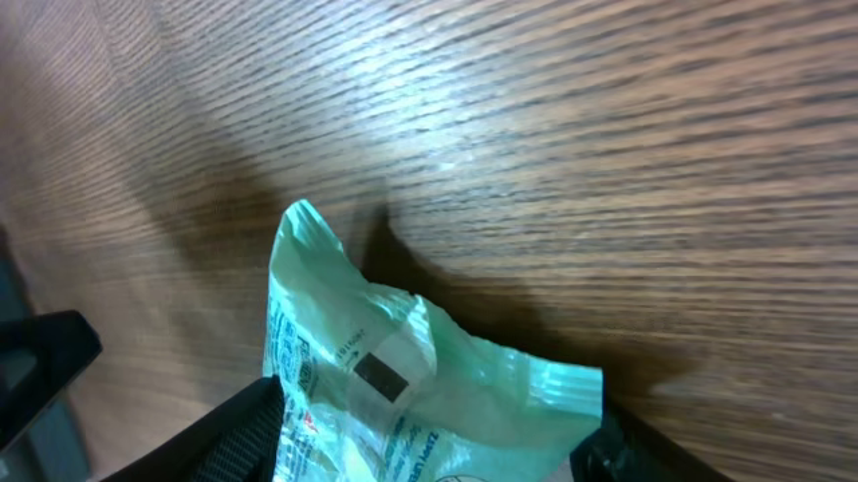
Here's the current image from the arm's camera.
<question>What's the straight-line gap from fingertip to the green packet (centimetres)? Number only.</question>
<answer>1.1</answer>
